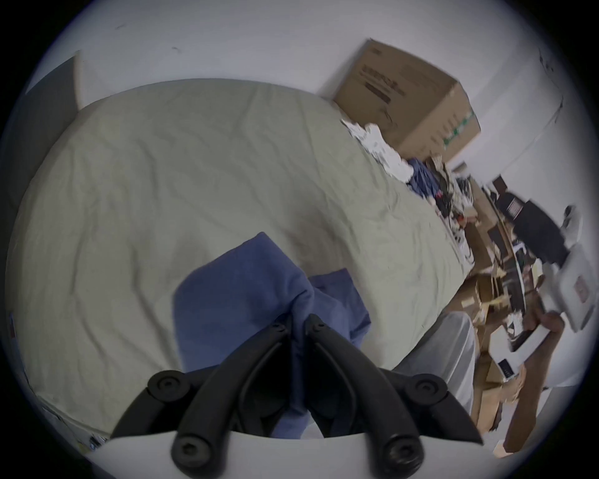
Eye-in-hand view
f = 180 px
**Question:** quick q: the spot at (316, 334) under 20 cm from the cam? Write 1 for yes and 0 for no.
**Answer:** 1

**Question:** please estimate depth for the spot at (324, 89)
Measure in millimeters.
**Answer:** 806 mm.

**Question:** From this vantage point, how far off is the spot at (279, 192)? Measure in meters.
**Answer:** 0.330 m.

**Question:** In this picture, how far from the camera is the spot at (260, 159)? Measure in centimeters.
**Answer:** 35.4 cm.

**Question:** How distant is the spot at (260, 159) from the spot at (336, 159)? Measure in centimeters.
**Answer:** 23.1 cm.

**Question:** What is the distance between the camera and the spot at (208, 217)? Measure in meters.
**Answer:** 0.255 m.

